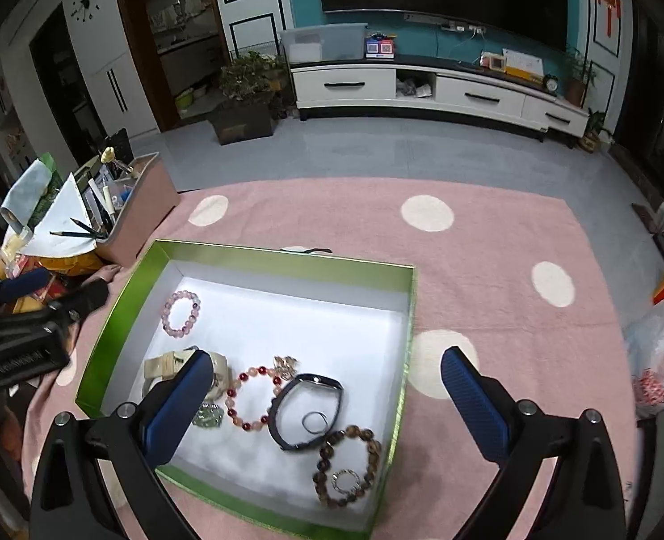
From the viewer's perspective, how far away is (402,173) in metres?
1.156

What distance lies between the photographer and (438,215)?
13.50 inches

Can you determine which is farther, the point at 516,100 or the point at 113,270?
the point at 516,100

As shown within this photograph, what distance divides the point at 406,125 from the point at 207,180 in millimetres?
1175

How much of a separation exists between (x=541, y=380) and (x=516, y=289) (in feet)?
0.357

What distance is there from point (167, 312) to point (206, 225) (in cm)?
14.9

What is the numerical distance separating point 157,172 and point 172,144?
6.166 feet

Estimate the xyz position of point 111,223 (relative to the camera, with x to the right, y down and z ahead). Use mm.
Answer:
(-333, -72, 315)

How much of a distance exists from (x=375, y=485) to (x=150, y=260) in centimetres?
31.0

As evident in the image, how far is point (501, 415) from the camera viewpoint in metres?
0.061

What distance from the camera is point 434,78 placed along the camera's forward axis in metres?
1.234

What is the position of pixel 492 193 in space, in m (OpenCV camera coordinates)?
(0.246, -0.117, 0.359)

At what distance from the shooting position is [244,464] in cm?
18.6

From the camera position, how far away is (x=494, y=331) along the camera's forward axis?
23.9cm

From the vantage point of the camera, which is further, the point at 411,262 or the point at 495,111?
the point at 495,111

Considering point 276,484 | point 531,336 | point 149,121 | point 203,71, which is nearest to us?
point 276,484

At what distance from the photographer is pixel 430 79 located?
128.2cm

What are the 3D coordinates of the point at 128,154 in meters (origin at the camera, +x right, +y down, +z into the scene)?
(-0.357, -0.204, 0.354)

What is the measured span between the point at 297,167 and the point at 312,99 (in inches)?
22.57

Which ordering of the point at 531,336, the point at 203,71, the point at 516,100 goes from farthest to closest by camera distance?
the point at 203,71 → the point at 516,100 → the point at 531,336

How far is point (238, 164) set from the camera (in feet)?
4.431

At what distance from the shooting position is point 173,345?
26.1cm
